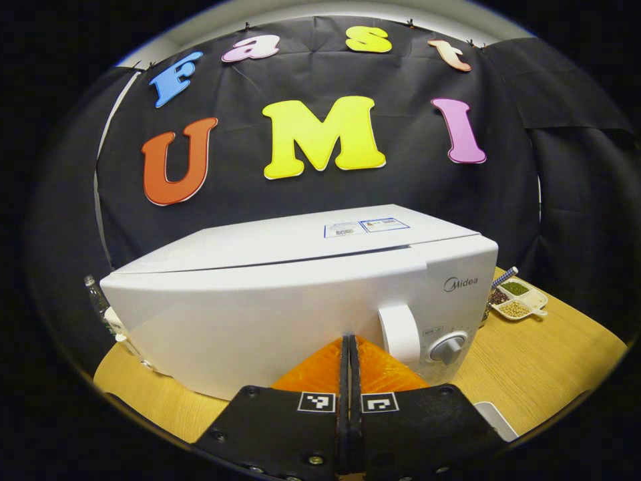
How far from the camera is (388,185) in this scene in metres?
0.570

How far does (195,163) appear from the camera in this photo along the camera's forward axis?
20.01 inches

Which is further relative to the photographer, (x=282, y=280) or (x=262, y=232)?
(x=262, y=232)

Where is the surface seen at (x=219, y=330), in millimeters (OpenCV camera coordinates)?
(-77, 73, 132)

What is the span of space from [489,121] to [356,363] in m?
0.916

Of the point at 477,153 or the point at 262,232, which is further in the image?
the point at 477,153

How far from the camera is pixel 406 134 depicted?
542mm

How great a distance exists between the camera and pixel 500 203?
54.1cm

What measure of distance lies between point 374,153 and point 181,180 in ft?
1.879

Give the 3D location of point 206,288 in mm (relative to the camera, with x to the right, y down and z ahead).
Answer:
(-76, 34, 123)

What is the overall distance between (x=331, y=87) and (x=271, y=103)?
0.634 ft

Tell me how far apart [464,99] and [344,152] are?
20.85 inches

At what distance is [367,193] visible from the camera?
22.58 inches

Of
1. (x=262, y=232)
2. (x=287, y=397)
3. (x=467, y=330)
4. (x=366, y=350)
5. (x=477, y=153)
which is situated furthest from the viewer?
(x=477, y=153)

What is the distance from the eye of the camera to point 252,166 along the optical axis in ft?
1.763

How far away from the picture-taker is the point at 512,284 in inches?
12.93

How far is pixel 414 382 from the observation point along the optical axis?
7.3 cm
